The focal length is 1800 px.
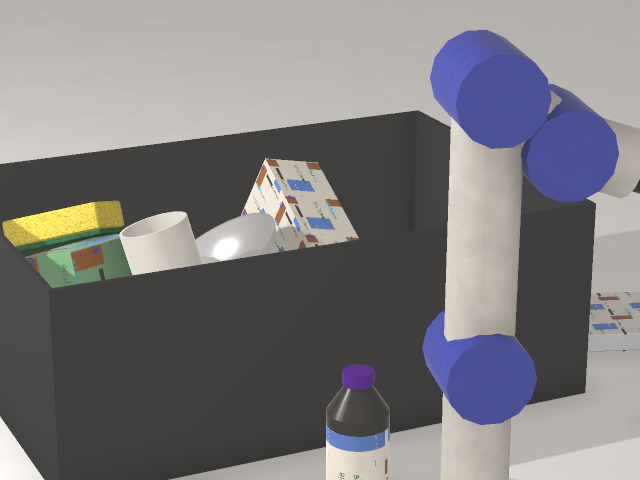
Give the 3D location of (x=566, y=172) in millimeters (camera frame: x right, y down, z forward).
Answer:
(205, -56, 1495)

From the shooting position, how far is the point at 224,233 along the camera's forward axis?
1975 mm

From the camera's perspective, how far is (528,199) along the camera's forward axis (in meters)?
2.023

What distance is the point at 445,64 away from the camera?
58.74 inches

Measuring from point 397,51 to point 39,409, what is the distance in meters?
1.814

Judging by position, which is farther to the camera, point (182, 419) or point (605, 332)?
point (605, 332)

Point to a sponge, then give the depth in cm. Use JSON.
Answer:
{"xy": [64, 226], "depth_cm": 194.3}

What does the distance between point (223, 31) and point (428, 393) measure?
183.1 centimetres

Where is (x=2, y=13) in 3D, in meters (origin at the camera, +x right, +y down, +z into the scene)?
(-0.661, -0.472, 3.748)

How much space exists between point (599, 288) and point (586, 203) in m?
0.391

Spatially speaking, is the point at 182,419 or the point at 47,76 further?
the point at 47,76

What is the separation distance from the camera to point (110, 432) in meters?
1.741

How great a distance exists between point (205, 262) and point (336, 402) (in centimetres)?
32.9

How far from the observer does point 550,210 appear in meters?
1.884

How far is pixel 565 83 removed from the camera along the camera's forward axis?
3.224 meters

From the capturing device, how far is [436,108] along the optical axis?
10.063 feet

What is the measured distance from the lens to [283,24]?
12.002ft

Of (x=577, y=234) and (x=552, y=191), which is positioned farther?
(x=577, y=234)
